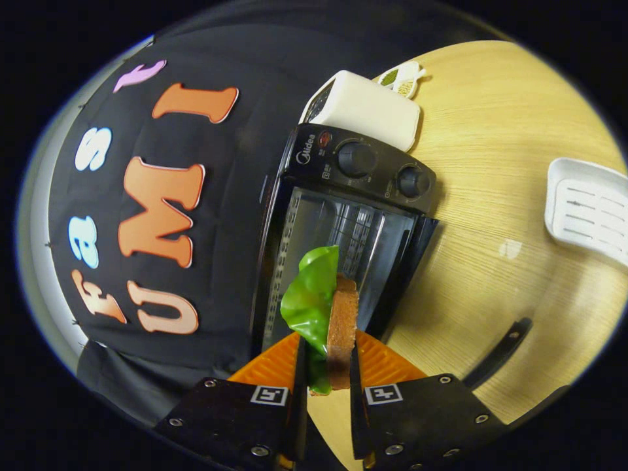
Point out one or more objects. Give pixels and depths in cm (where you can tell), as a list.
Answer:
- open toaster oven (345, 222)
- tray (593, 212)
- sandwich (325, 308): 11.9 cm

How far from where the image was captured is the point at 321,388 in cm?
10.0

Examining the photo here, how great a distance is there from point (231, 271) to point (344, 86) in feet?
2.195

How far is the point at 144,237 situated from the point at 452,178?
2.681 ft

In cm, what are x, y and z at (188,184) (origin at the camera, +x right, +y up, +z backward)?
(-38.0, 18.1, -55.4)

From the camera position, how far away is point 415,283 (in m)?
0.248

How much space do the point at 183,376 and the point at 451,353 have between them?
4.310ft

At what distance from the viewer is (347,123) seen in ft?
0.810

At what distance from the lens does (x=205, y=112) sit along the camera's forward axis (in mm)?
496

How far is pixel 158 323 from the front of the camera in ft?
2.156

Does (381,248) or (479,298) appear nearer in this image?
(479,298)

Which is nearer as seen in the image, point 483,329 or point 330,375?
point 330,375

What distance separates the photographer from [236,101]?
1.678 feet

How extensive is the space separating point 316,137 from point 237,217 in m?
0.523

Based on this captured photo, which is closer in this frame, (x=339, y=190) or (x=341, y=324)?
(x=341, y=324)

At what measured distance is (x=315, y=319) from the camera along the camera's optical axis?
0.116m

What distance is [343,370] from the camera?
0.098 metres

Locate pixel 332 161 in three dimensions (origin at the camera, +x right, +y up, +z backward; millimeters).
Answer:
(15, 73, -174)
